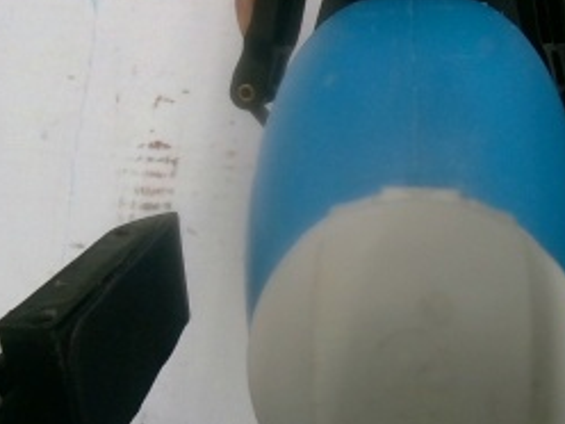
What's the z-distance of the spot at (160, 94) from the camera in cm?
Maybe 37.4cm.
For this image, is the spot at (64, 368) less than 6cm away from the camera? Return a boolean.
False
Camera distance of the spot at (431, 92) in cm?
Depth: 5.8cm.
Does the gap between the lens and the spot at (449, 386) exceed 2cm? Return a boolean.
True
What's nearer the camera in this picture, the spot at (436, 49) or the spot at (174, 14)?
The spot at (436, 49) is closer to the camera.
